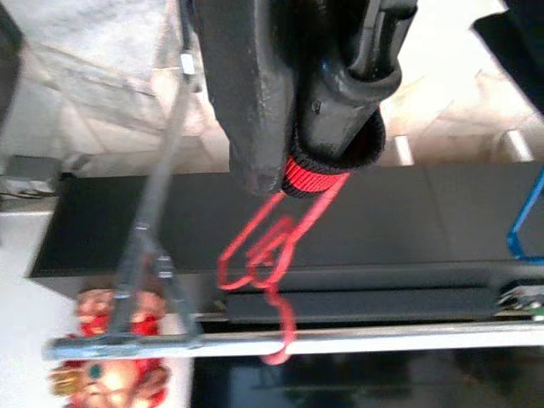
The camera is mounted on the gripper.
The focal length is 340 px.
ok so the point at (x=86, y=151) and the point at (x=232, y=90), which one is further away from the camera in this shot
the point at (x=86, y=151)
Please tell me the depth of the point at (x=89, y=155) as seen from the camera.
50.4 inches
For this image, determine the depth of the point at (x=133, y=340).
13.6 inches
